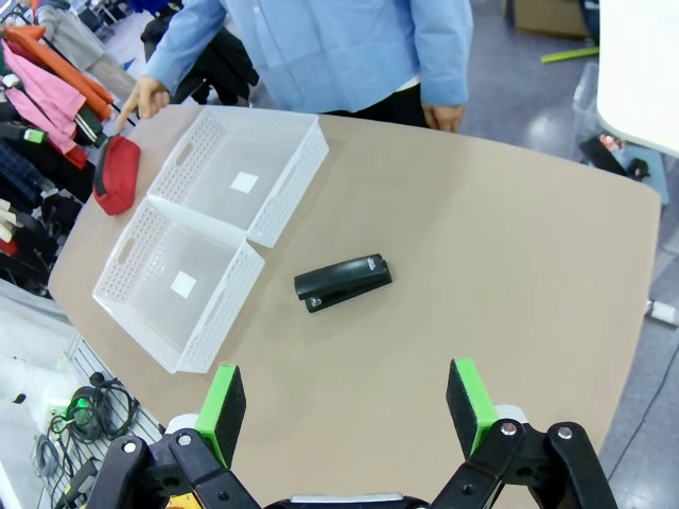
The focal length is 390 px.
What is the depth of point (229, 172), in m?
0.686
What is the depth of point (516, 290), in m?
0.423
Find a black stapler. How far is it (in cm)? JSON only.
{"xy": [342, 282], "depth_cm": 46.4}
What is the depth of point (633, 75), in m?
0.467
